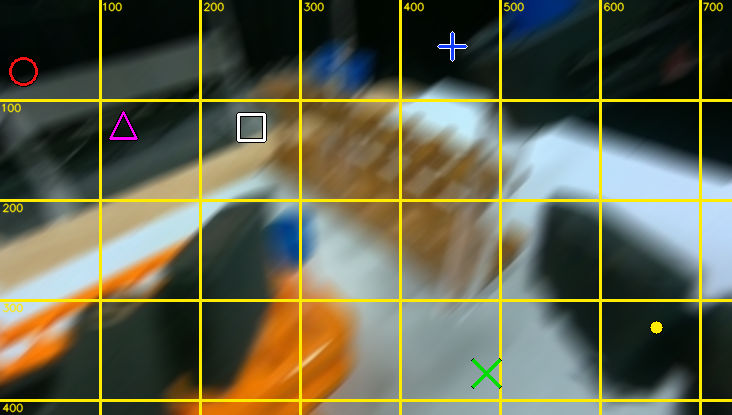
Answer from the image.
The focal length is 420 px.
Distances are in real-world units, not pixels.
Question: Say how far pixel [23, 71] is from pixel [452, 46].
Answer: Around 1.516 metres.

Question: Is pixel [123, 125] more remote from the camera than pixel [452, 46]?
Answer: Yes.

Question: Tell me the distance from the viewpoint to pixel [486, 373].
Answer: Around 0.234 metres.

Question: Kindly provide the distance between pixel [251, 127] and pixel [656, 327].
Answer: Around 1.840 metres.

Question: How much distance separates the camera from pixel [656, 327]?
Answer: Around 0.067 metres.

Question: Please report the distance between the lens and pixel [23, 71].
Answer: Around 1.495 metres.

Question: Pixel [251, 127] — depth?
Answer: Around 1.787 metres.

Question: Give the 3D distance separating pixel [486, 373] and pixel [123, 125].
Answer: Around 2.113 metres.

